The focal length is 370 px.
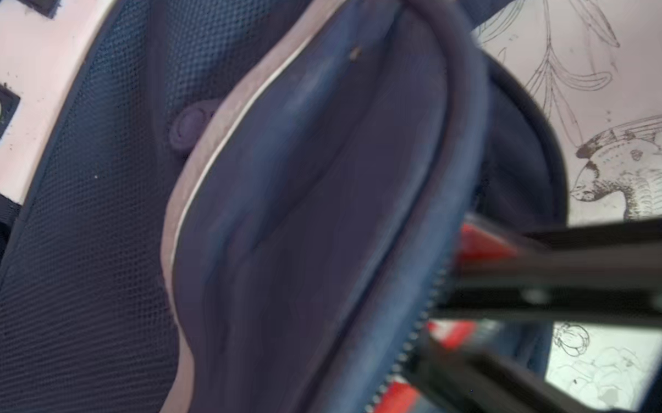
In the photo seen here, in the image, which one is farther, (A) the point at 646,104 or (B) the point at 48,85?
(A) the point at 646,104

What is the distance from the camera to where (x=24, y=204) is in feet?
0.42

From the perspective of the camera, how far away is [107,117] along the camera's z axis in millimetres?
132

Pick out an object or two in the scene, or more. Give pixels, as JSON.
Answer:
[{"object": "big mesh panel", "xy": [78, 257]}]

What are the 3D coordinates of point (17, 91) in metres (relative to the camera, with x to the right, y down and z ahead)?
(-0.131, -0.047, 0.132)

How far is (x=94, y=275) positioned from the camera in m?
0.13

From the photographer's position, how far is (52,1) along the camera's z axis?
0.13 metres

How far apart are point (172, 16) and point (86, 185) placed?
68 millimetres

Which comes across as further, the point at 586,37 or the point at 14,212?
the point at 586,37

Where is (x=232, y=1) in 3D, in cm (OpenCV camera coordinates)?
(-3.2, -6.0, 11.7)

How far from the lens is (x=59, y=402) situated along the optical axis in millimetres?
120

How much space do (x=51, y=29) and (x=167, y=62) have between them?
0.199 ft

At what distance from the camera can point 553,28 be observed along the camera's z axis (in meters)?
0.31

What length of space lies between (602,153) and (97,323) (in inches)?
12.97

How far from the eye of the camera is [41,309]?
4.87 inches

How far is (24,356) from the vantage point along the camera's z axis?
121mm

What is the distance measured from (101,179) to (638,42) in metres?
0.36

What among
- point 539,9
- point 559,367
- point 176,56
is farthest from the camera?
point 539,9
